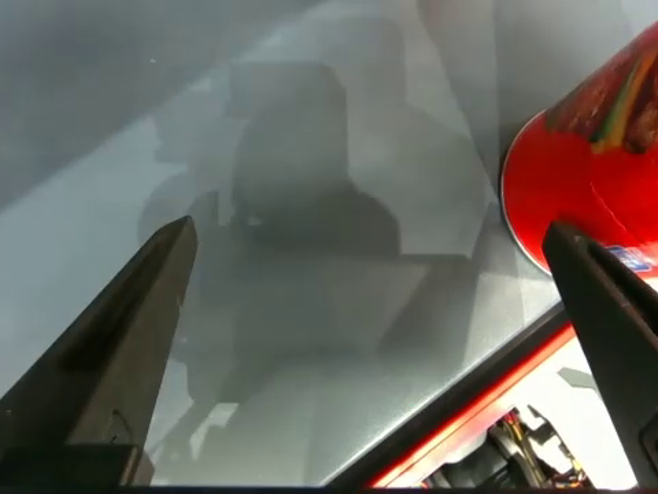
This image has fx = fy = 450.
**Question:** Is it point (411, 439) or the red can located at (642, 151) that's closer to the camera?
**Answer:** The red can located at (642, 151).

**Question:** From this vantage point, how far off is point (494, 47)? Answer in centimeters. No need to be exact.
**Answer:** 17 centimeters.

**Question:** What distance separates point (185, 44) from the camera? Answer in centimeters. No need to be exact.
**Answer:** 17 centimeters.

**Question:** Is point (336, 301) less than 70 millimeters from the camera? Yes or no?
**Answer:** No.

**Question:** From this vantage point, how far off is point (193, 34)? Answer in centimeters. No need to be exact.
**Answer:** 17 centimeters.

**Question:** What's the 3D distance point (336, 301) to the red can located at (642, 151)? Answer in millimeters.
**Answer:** 96 millimeters.

